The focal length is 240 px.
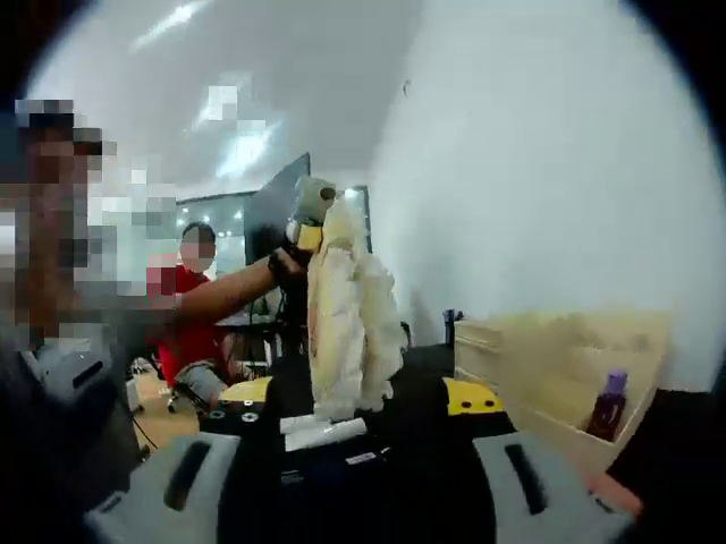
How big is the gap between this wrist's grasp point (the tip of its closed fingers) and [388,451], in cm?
20.1

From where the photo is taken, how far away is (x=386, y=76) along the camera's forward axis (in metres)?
1.243

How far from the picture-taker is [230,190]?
257.8 cm

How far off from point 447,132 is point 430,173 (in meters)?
0.263

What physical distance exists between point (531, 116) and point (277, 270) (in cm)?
69.6

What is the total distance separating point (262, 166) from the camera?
2.236 metres

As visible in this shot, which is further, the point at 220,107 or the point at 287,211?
the point at 220,107

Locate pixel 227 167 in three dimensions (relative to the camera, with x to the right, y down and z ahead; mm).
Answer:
(-1450, -1121, 2105)

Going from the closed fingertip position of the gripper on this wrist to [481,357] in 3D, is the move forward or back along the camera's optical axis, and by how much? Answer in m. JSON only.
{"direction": "forward", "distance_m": 0.195}

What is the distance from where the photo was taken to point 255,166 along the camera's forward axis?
7.222 feet

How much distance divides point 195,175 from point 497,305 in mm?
2981

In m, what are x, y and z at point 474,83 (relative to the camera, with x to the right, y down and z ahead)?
(0.395, -0.663, 0.577)

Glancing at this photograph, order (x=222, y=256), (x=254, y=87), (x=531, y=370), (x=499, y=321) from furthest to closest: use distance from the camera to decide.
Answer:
(x=222, y=256), (x=254, y=87), (x=499, y=321), (x=531, y=370)

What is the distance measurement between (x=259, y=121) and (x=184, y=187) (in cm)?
152.1

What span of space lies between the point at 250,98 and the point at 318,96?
519 millimetres

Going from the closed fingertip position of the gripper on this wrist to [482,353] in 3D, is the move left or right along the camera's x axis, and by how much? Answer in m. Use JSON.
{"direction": "right", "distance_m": 0.173}

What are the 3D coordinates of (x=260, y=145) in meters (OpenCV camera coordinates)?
(-0.965, -1.191, 1.896)

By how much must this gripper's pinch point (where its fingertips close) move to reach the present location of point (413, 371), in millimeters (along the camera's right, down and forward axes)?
(119, 201, 440)

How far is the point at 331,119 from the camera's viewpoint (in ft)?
5.550

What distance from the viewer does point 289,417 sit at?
32.9cm

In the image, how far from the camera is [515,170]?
51.5 centimetres

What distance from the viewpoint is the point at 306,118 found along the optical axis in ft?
5.399

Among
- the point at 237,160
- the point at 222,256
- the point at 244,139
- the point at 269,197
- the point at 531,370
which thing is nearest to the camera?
the point at 531,370

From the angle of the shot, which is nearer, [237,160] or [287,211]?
[287,211]

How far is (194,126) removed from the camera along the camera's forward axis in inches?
54.47

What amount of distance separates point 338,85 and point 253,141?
973 millimetres

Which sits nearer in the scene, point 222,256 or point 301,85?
point 301,85
